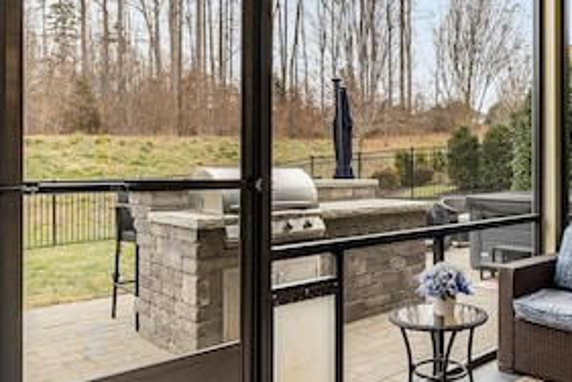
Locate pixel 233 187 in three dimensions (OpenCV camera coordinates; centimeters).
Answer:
(-22, -2, 275)

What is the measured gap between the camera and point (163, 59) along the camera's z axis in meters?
2.59

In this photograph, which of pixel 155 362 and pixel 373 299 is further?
pixel 373 299

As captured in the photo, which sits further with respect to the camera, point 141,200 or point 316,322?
point 316,322

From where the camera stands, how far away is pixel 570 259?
12.7ft

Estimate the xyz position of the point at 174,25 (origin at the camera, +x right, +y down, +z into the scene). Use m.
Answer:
(-0.45, -0.71, 2.60)

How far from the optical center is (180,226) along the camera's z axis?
2620mm

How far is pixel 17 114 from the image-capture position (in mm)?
2254

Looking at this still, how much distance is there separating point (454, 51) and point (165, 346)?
2614mm

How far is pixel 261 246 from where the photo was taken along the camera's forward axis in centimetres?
281

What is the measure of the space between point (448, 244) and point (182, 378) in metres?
1.94

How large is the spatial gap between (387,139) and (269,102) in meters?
0.91

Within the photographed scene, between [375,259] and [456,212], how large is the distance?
861mm

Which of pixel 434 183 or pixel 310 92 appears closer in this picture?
pixel 310 92

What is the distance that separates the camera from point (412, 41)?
3562 millimetres

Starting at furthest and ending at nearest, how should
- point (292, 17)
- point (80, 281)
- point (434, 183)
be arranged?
point (434, 183), point (292, 17), point (80, 281)

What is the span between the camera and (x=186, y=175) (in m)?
2.63

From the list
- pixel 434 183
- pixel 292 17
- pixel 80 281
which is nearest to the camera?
pixel 80 281

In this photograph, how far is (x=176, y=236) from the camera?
8.55 ft

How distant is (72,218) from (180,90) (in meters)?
0.67

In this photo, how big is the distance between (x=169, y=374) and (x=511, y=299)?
2239 millimetres

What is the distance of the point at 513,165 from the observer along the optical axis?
4339 mm

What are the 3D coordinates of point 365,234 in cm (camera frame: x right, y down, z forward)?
(47, 25, 332)
